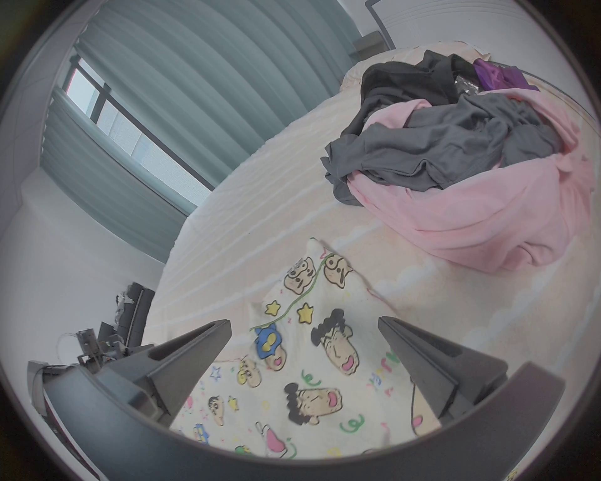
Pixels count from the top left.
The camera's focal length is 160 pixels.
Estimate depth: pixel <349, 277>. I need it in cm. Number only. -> 15.9
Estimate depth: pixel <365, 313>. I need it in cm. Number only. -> 12.8
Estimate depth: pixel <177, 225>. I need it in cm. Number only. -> 165.3
